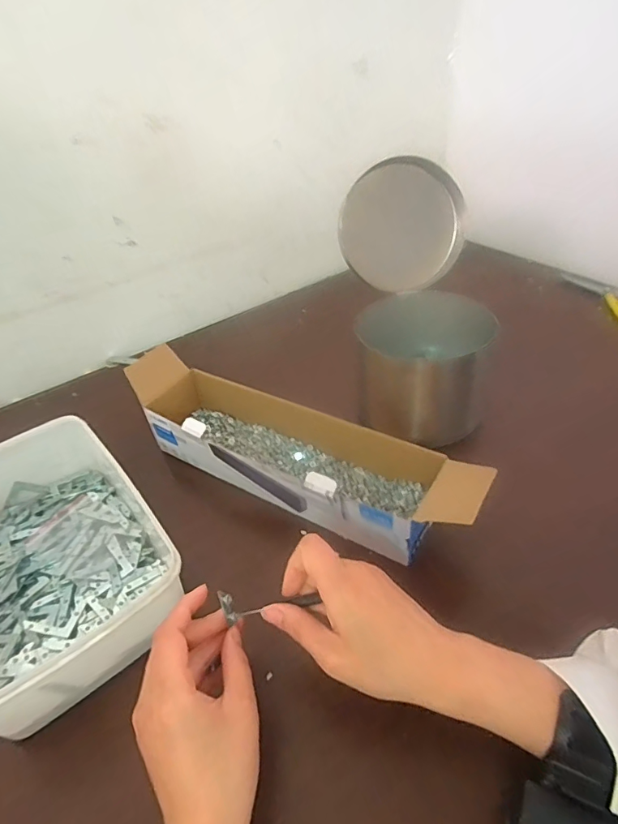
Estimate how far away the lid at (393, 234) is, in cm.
57.7
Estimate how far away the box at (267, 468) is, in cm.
49.5
